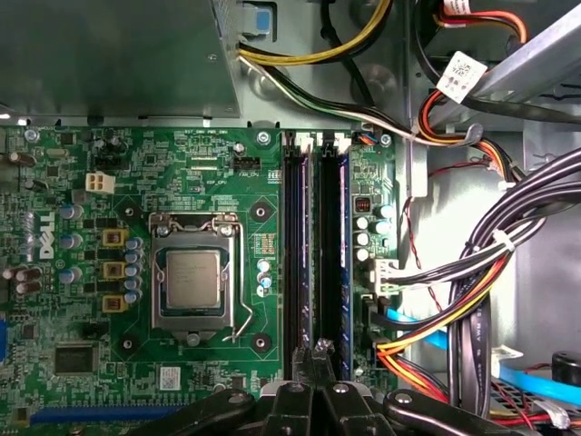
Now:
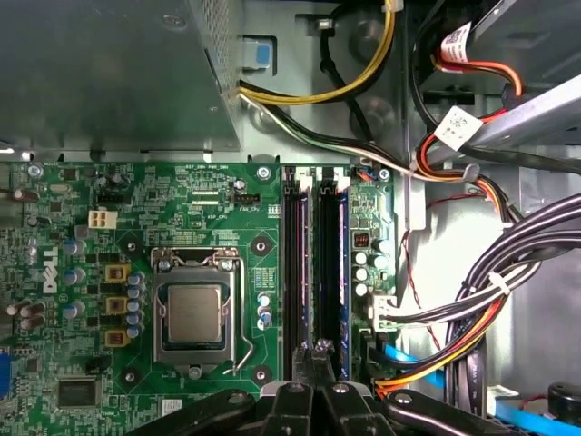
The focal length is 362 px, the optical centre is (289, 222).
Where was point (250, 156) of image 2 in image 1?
[249, 122]
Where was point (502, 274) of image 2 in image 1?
[506, 231]
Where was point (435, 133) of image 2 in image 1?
[437, 87]
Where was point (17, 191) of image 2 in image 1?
[13, 153]
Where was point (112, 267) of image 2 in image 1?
[109, 231]
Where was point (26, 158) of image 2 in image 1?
[23, 124]
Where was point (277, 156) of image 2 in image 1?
[277, 123]
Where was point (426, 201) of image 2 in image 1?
[428, 168]
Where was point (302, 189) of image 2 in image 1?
[303, 150]
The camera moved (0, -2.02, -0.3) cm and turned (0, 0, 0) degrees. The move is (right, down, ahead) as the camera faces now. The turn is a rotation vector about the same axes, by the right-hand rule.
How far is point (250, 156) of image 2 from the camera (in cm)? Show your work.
In image 1: (249, 122)
Lens distortion: small
Corrected for the turn = (249, 122) rotated by (0, 0, 0) degrees = (249, 122)
Disparity in y = 122 - 156 = -34 px
Pixels from centre = 122 - 222 = -100 px
Depth = (focal length * move down - pixels from centre * move ahead) / disparity = (362 * (-2.02) - (-100) * (-0.3)) / (-34) = (-731.24 - 30) / (-34) = -761.24 / (-34) = 22.4 cm
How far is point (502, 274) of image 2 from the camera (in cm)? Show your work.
In image 1: (506, 231)
Lens distortion: small
Corrected for the turn = (506, 231) rotated by (0, 0, 0) degrees = (506, 231)
Disparity in y = 231 - 274 = -43 px
Pixels from centre = 231 - 222 = 9 px
Depth = (focal length * move down - pixels from centre * move ahead) / disparity = (362 * (-2.02) - 9 * (-0.3)) / (-43) = (-731.24 - (-2.7)) / (-43) = -728.54 / (-43) = 16.9 cm
